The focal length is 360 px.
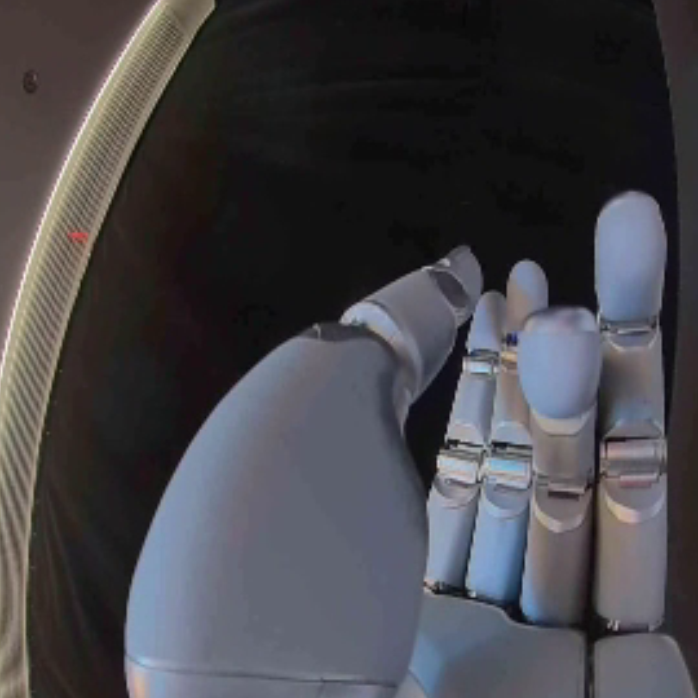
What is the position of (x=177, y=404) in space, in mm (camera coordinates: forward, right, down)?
(789, -410, 98)

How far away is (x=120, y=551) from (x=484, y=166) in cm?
113.2

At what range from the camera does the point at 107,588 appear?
760mm

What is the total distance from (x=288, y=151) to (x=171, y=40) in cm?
100.4

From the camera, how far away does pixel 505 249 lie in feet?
1.919

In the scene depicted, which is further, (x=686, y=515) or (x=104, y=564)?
(x=104, y=564)

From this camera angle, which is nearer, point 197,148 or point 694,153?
point 694,153

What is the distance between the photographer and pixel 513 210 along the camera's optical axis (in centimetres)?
59.7

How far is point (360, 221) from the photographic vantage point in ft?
2.340

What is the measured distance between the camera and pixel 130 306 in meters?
0.946

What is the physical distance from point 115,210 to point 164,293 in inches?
20.51

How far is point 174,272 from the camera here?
0.898m

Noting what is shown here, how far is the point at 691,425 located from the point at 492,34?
2.871ft

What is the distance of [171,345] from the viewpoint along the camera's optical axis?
83.8 cm

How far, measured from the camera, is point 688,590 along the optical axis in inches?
5.86

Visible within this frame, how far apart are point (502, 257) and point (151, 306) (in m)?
0.878

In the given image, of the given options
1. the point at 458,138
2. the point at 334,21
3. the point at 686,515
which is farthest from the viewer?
the point at 334,21

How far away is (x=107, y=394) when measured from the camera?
0.906 meters

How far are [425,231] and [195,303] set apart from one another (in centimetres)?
56.0

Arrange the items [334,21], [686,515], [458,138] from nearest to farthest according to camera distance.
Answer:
[686,515]
[458,138]
[334,21]

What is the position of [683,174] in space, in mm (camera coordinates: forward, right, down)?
(237, 326, -153)

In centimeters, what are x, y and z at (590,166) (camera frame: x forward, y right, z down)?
(55.7, 46.0, -30.0)

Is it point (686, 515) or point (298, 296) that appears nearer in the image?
point (686, 515)
